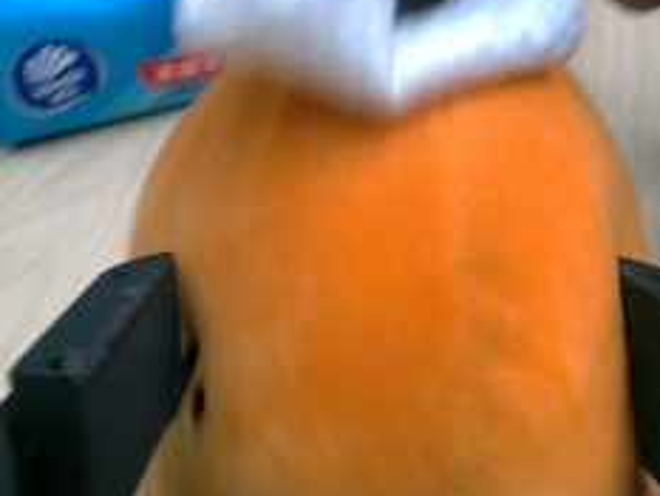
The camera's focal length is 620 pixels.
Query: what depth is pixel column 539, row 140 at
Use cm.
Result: 8.8 cm from the camera.
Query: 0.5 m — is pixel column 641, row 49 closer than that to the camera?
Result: yes
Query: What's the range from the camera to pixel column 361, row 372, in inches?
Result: 3.3 in from the camera.
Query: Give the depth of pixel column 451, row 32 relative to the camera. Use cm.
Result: 8.3 cm, roughly.
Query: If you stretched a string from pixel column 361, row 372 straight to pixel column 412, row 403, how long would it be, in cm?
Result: That's roughly 0.8 cm.
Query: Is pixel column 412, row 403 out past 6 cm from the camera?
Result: yes
